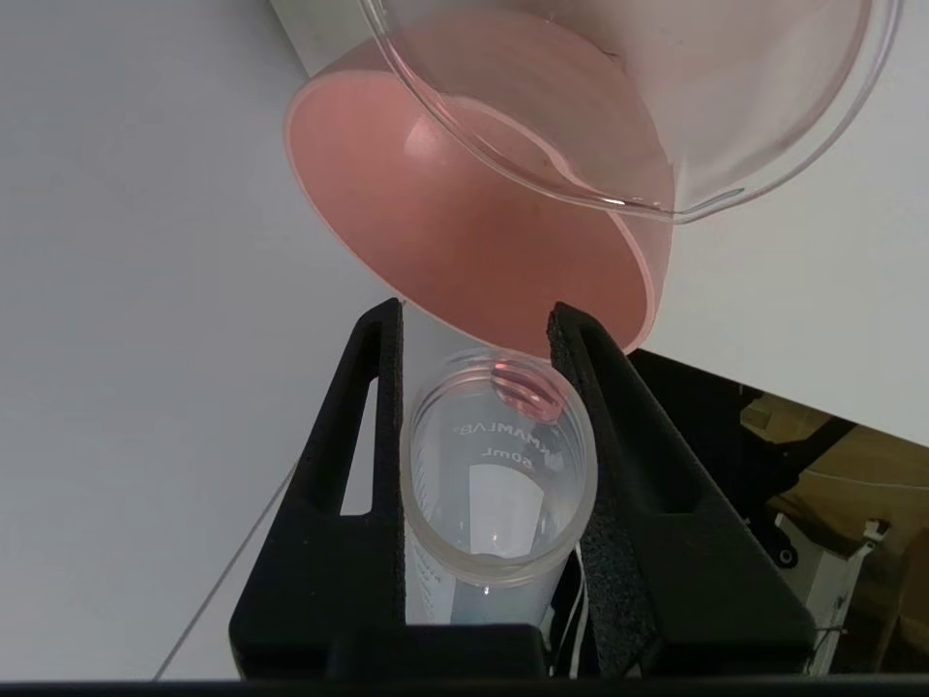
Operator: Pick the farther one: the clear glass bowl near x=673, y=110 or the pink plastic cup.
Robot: the pink plastic cup
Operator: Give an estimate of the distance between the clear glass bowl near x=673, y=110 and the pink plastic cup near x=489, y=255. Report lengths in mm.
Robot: 100 millimetres
